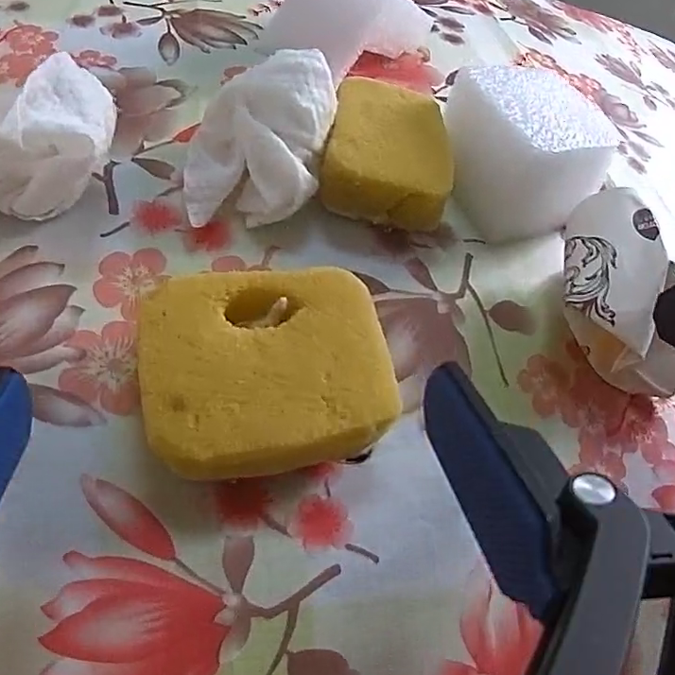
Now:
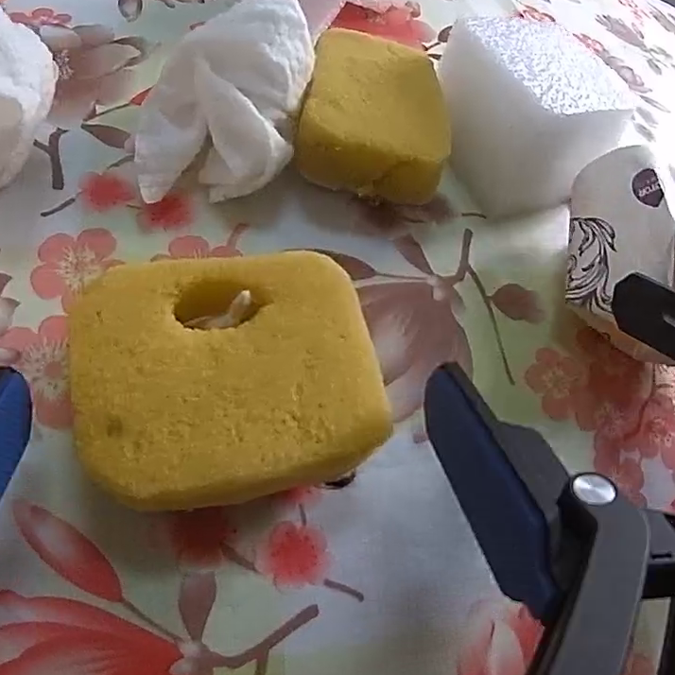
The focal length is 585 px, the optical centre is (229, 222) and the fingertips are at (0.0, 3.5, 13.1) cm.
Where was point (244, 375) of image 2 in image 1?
[283, 364]
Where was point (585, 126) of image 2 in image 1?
[572, 162]
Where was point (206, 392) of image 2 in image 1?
[252, 377]
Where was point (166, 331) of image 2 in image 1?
[219, 328]
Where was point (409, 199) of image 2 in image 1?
[417, 226]
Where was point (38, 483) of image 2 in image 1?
[102, 459]
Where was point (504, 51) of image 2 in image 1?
[501, 97]
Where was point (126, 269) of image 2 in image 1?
[183, 279]
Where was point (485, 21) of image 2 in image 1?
[486, 68]
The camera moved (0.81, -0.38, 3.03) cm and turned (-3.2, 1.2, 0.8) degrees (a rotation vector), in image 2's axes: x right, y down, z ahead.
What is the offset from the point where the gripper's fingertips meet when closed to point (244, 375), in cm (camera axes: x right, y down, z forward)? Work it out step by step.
Same point in image 1: (283, 364)
Lens distortion: small
Without the rotation = (283, 364) rotated by (3.2, -1.2, -0.8) degrees = (272, 329)
Parallax in y = 329 − 375 = -46 px
Pixels from centre = 329 − 222 = 107 px
Depth = (focal length × move down − pixels from centre × move ahead) ÷ parallax = (585 × (-0.38) − 107 × 3.03) ÷ (-46) = (-222.3 − 324.21) ÷ (-46) = -546.51 ÷ (-46) = 11.9 cm
Right of the camera = (x − centre x) × depth ÷ focal length = (244 − 229) × 11.9 ÷ 585 = 0.3 cm
Down from the camera = (y − centre y) × depth ÷ focal length = (375 − 222) × 11.9 ÷ 585 = 3.1 cm
Offset = (right, down, depth) − fingertips = (0.3, 3.1, 11.9) − (0.0, 3.5, 13.1) = (0.3, -0.4, -1.2) cm
Would closing now pinch that exact spot? yes
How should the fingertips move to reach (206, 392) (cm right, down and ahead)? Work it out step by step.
Same point in image 1: (252, 377)
Lens distortion: small
Without the rotation = (252, 377) rotated by (3.2, -1.2, -0.8) degrees = (241, 342)
Parallax in y = 342 − 392 = -50 px
Pixels from centre = 342 − 222 = 120 px
Depth = (focal length × move down − pixels from centre × move ahead) ÷ parallax = (585 × (-0.38) − 120 × 3.03) ÷ (-50) = (-222.3 − 363.6) ÷ (-50) = -585.9 ÷ (-50) = 11.7 cm
Right of the camera = (x − centre x) × depth ÷ focal length = (206 − 229) × 11.7 ÷ 585 = -0.5 cm
Down from the camera = (y − centre y) × depth ÷ focal length = (392 − 222) × 11.7 ÷ 585 = 3.4 cm
Offset = (right, down, depth) − fingertips = (-0.5, 3.4, 11.7) − (0.0, 3.5, 13.1) = (-0.5, -0.1, -1.4) cm
Would closing now pinch that exact spot? yes
